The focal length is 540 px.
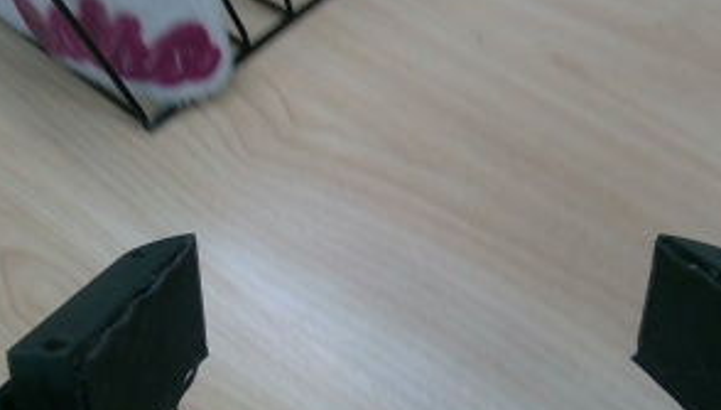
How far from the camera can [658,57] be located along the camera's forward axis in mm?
253

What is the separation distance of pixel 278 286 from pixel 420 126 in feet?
0.311

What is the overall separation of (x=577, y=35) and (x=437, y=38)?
0.227ft

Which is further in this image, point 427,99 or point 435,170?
point 427,99

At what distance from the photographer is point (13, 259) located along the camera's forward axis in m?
0.207

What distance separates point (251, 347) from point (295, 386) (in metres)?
0.021

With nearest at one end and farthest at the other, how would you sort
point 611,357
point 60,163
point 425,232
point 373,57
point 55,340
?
point 55,340, point 611,357, point 425,232, point 60,163, point 373,57

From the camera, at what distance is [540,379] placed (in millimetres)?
174

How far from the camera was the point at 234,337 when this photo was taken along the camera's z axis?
186 mm

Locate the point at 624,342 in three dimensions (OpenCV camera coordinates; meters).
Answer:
(0.091, 0.048, 0.179)

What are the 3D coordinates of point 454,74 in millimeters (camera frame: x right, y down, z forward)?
(45, -61, 253)

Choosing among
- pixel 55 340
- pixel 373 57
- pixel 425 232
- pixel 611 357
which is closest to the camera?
pixel 55 340

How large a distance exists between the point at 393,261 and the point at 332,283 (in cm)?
2.4

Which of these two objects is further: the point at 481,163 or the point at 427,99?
the point at 427,99

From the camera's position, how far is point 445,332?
7.24 inches

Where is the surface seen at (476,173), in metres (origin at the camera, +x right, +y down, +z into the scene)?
(0.049, -0.013, 0.221)

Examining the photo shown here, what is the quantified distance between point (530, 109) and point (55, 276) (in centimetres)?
20.7

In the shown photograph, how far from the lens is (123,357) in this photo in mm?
67

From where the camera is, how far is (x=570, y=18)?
27.2 cm

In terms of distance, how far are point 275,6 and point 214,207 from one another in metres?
0.128

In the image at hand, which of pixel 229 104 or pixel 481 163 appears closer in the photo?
pixel 481 163

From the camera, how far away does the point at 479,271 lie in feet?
0.645

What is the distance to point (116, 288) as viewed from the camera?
0.073 metres
